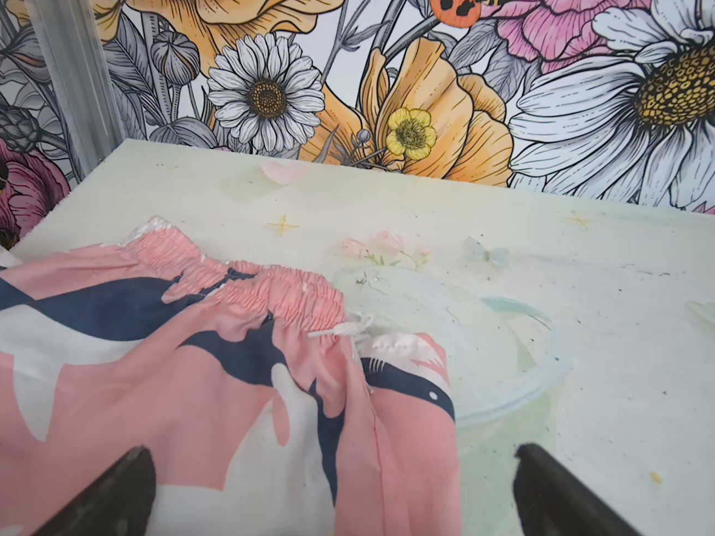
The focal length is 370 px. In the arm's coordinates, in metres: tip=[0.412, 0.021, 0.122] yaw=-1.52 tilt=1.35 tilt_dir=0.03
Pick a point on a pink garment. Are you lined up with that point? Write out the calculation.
Pink garment: at (102, 350)
Where the gripper would land, going straight down: (322, 526)
Offset right in the image: about -0.097 m
Offset up in the image: about 0.063 m
Image right, in the arm's axes = (cos(yaw), sin(yaw)) = (cos(-1.52), sin(-1.52)) = (0.051, -0.999)
Image up, in the arm's axes = (-sin(yaw), cos(yaw)) = (0.999, 0.051)
Move = offset right * image right + offset up * image up = -0.097 * (0.051, -0.999) + 0.063 * (0.999, 0.051) = (0.058, 0.100) m
Goal = tip + move = (0.412, 0.021) + (0.058, 0.100) = (0.470, 0.121) m
Length of the move = sqrt(0.058^2 + 0.100^2) = 0.116 m
Lined up (within 0.02 m)? 0.116 >= 0.02, so no
